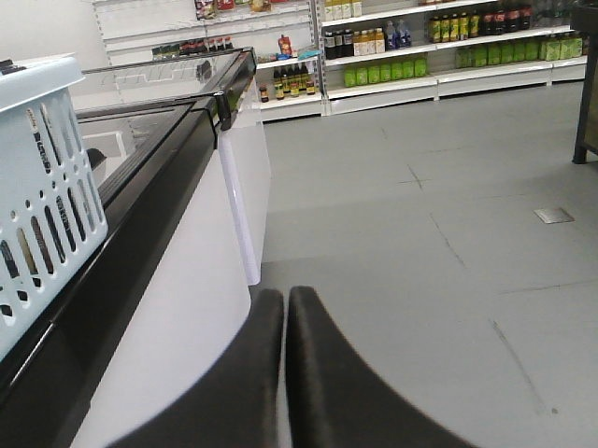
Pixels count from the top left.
| range to the basket at (42, 187) | 0.32 m. |
| range to point (448, 390) | 1.24 m. |
| range to point (88, 327) | 0.36 m. |
| range to point (121, 426) | 0.42 m. |
| range to point (519, 256) | 1.74 m. |
